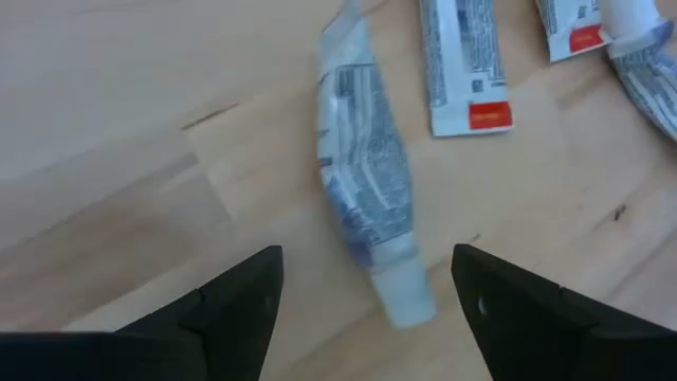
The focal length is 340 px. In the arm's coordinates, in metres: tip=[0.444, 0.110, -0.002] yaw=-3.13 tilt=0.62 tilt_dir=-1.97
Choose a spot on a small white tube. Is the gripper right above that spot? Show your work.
Small white tube: pixel (362, 196)
Where the gripper would land: (372, 253)
Offset right in the picture ≈ -0.007 m
Offset up in the picture ≈ 0.016 m
Picture right, in the arm's axes = (cos(yaw), sin(yaw)) = (cos(-3.13), sin(-3.13)) = (-1.000, -0.012)
Picture up, in the arm's axes = (-sin(yaw), cos(yaw)) = (0.012, -1.000)
Move = offset right × picture right + offset up × picture up = -0.007 × (-1.000, -0.012) + 0.016 × (0.012, -1.000) = (0.007, -0.016) m
Target = tip + move = (0.444, 0.110) + (0.007, -0.016) = (0.451, 0.094) m
Length of the move = √(0.007² + (-0.016)²) = 0.017 m
Lined up (within 0.02 m)? 0.017 < 0.02, so yes
